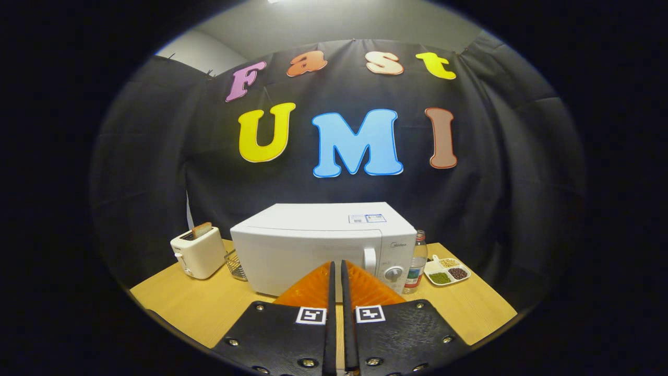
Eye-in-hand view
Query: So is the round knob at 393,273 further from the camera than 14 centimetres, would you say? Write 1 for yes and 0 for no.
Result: 1
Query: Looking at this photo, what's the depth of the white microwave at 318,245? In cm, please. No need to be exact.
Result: Estimated at 30 centimetres.
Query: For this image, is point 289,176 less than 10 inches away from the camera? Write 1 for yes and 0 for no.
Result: 0
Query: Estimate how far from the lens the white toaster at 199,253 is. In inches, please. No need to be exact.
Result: It's roughly 15 inches from the lens.
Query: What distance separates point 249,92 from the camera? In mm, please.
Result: It's about 681 millimetres away.
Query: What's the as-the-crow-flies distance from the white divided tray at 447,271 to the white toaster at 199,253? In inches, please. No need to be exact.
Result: They're about 32 inches apart.
